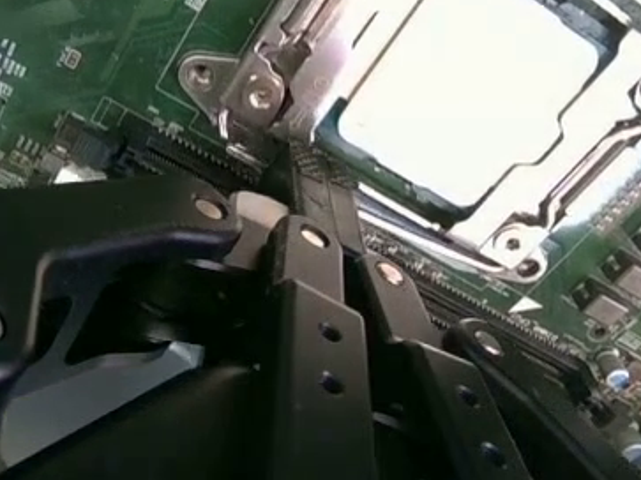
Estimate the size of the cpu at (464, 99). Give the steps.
Actual size ≈ 4.3 cm
Opposite edges: (408, 179), (536, 1)
Size in pixels = √((536 - 408)² + (179 - 1)²) = 219 px
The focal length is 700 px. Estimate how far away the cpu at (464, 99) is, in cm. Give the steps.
Distance = focal length · actual size / size in pixels = 700 · 4.3 / 219 = 13.7 cm
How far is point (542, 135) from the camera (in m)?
0.15
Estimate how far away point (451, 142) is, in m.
0.15
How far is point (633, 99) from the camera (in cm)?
14.6
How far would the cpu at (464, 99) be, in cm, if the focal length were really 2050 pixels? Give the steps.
Distance = focal length · actual size / size in pixels = 2050 · 4.3 / 219 = 40.3 cm
